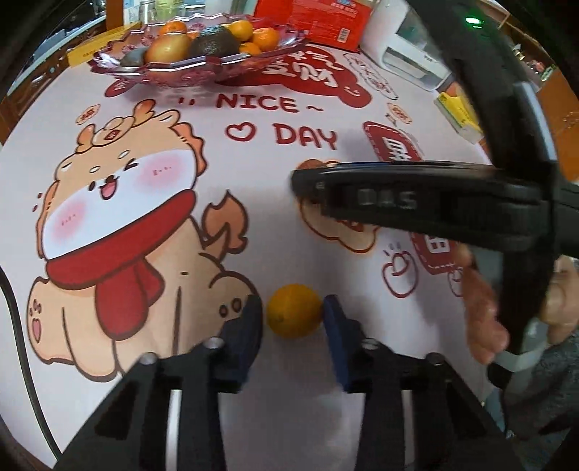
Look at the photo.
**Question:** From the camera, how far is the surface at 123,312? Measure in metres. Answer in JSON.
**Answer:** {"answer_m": 0.109}

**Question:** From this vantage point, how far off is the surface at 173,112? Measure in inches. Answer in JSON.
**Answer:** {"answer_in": 7.0}

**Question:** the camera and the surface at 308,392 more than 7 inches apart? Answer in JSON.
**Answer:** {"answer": false}

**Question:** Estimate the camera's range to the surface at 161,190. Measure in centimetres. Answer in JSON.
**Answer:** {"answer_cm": 14.6}

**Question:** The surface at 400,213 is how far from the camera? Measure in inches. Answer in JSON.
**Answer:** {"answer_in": 2.5}

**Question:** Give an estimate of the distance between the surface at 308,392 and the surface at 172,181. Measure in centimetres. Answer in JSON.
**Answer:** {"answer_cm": 18.0}

